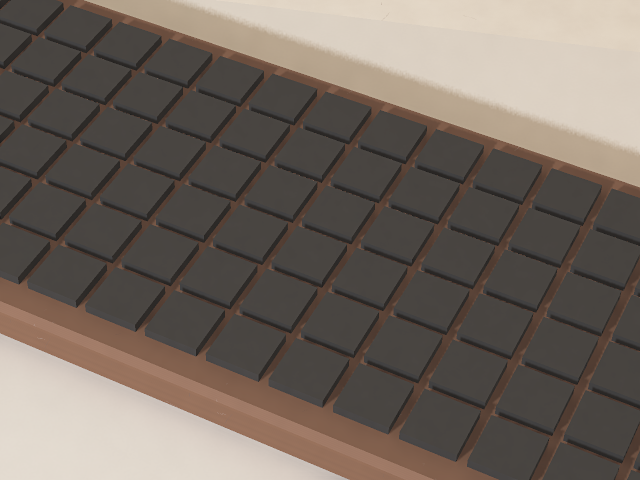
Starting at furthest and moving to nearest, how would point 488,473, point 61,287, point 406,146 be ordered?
point 406,146
point 61,287
point 488,473

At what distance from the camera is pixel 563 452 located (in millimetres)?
398

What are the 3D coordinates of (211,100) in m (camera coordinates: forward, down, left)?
(0.490, -0.044, 0.034)

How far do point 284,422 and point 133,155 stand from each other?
111 mm

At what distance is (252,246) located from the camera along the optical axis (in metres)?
0.446

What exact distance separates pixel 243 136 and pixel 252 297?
0.066 meters

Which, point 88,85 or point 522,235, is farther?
point 88,85

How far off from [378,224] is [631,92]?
0.120 meters

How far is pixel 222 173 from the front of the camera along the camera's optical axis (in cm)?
46.7

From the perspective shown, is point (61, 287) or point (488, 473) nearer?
point (488, 473)

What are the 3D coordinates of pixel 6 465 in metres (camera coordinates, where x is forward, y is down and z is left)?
(0.413, 0.060, 0.083)

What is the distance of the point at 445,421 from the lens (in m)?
0.404

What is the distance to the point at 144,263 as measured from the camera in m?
0.441

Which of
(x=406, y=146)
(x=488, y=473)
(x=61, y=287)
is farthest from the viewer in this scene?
(x=406, y=146)

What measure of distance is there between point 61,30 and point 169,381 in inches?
5.88

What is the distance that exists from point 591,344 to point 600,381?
1.3 centimetres

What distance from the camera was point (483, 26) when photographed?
2.051 metres

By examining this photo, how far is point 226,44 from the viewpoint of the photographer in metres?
0.536

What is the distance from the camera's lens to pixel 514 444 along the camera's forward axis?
0.399 m

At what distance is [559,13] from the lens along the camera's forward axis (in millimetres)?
2073

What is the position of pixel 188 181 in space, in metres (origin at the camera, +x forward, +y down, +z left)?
(0.467, -0.017, 0.039)

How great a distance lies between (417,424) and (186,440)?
0.063 metres
